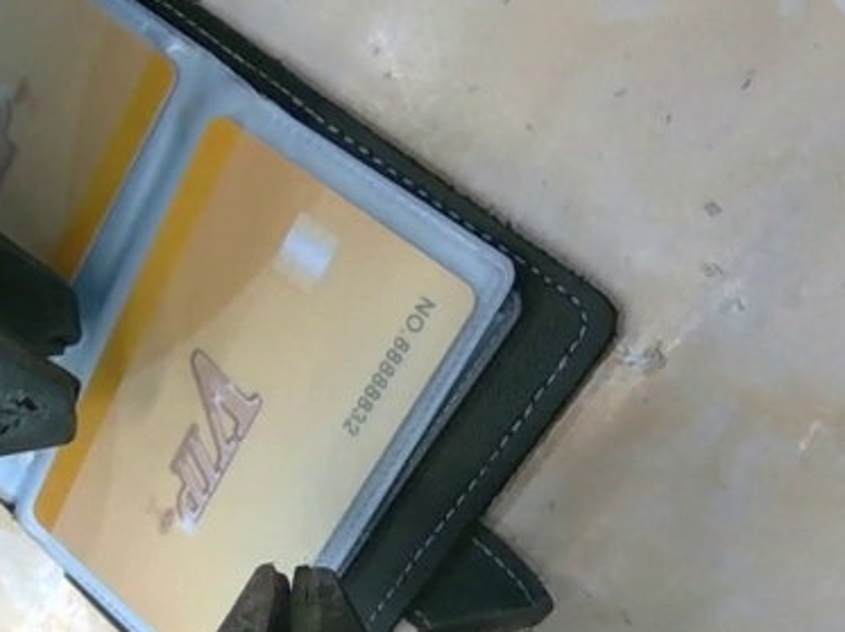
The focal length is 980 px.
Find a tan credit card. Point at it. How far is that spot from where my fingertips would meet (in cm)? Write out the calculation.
Where the fingertips would meet: pixel (298, 584), depth ≈ 14.9 cm
Tan credit card: pixel (293, 318), depth ≈ 16.3 cm
Forward = object depth − fingertip depth = 16.3 − 14.9 = 1.4 cm
Right of the fingertips ≈ -0.1 cm
Down from the fingertips ≈ -4.2 cm
Distance = √(forward² + right² + down²) = √(1.4² + (-0.1)² + (-4.2)²) = 4.4 cm
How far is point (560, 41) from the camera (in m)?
0.14
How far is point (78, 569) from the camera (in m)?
0.19
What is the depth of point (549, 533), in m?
0.15
